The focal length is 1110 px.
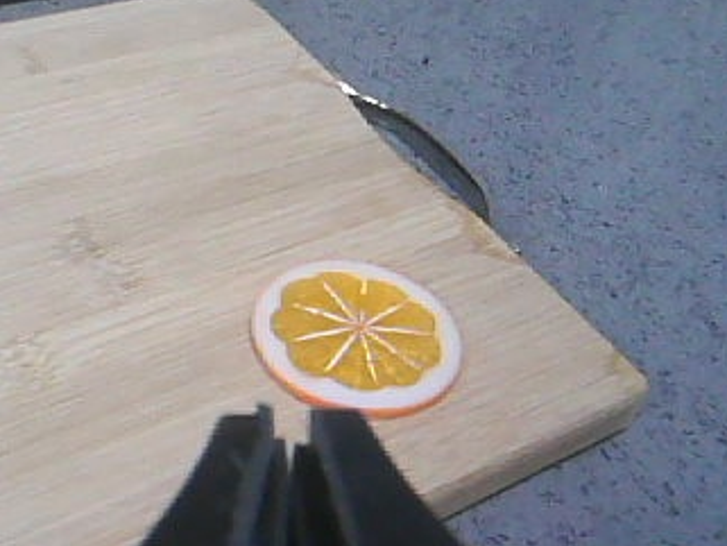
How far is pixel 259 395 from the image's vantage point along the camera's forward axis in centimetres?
29.2

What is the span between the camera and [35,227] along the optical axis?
12.77 inches

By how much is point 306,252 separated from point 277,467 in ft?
0.73

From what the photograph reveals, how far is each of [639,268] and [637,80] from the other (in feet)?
0.39

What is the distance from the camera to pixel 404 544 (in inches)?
3.60

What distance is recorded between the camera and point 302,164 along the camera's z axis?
366 millimetres

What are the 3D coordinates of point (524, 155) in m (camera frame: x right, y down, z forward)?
(0.060, -0.044, 0.416)

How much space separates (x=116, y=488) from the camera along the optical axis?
0.27 m

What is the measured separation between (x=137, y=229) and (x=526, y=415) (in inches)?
4.95

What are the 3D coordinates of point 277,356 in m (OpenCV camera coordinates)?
(-0.023, 0.022, 0.298)

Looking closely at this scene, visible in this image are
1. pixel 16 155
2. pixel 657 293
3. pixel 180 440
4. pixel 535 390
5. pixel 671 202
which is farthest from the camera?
pixel 671 202

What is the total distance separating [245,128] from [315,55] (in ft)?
0.27

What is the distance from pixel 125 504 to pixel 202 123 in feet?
0.50

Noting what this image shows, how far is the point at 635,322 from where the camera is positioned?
35.9 cm

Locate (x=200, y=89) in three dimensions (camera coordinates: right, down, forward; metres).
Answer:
(-0.058, -0.065, 0.388)

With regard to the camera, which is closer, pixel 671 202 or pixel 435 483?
pixel 435 483

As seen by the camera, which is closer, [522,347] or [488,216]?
[522,347]

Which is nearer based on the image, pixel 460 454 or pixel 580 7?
pixel 460 454

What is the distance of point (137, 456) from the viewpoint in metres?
0.27

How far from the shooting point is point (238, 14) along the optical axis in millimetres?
428

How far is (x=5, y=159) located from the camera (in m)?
0.34

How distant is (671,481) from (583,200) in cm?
11.9

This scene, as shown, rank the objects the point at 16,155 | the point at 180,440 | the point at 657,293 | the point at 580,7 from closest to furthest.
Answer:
1. the point at 180,440
2. the point at 16,155
3. the point at 657,293
4. the point at 580,7
